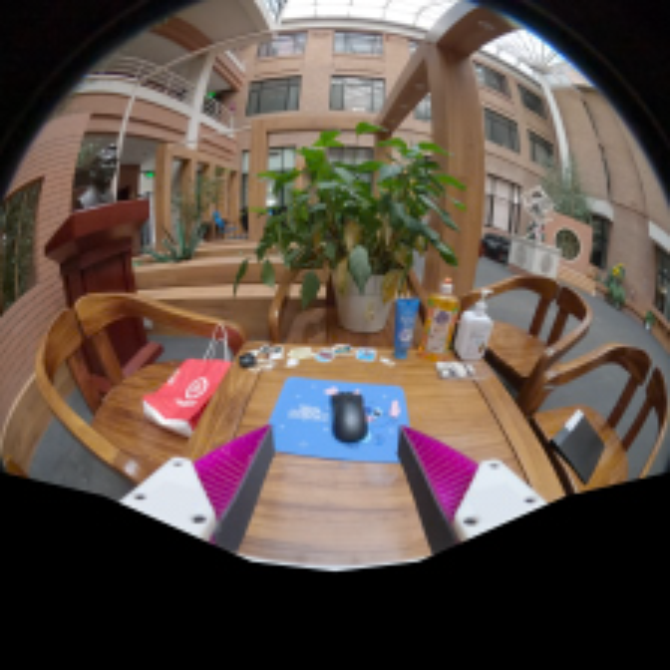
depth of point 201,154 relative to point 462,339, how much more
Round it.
approx. 381 cm
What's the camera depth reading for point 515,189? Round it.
approx. 577 cm
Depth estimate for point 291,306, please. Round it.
approx. 166 cm
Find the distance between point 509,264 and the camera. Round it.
approx. 508 cm
